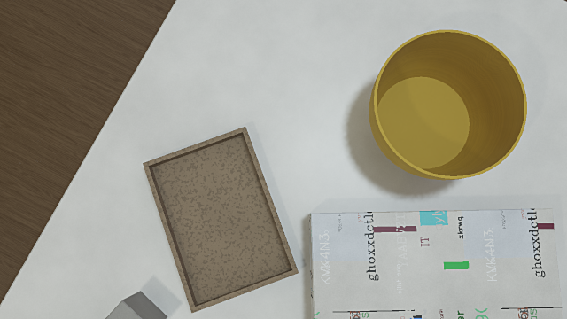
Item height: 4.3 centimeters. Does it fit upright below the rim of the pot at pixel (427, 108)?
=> Yes
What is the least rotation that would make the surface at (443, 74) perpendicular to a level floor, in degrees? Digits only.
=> 20
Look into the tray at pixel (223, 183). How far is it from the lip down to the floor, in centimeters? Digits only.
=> 1.2
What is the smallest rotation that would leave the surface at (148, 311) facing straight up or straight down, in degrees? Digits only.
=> 90
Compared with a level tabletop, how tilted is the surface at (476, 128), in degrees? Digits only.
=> 70
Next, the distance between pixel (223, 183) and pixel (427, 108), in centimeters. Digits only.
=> 20.1
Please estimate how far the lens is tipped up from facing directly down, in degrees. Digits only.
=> 8
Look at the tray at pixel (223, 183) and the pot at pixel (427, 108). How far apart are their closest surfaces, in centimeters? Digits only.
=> 10.1
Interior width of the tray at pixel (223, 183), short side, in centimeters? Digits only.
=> 8.8
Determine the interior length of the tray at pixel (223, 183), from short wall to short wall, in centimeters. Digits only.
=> 12.8
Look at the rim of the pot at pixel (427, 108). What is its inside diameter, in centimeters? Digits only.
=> 11.4
